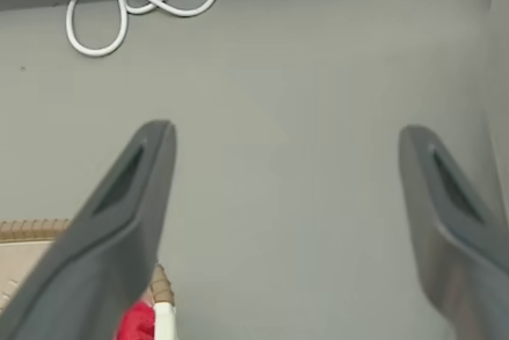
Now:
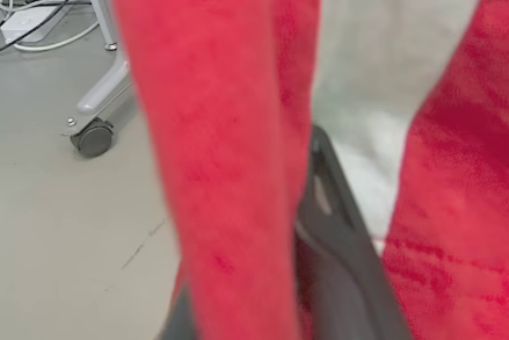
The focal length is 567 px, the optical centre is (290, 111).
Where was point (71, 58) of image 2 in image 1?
out of view
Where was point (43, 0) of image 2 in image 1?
out of view
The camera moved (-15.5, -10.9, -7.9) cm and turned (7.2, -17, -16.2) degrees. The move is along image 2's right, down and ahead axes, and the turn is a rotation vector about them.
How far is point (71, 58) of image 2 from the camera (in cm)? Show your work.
Same point in image 1: out of view, so can't triangulate
Depth: about 114.0 cm
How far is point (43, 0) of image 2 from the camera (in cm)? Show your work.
Same point in image 1: out of view, so can't triangulate
Depth: about 132.2 cm
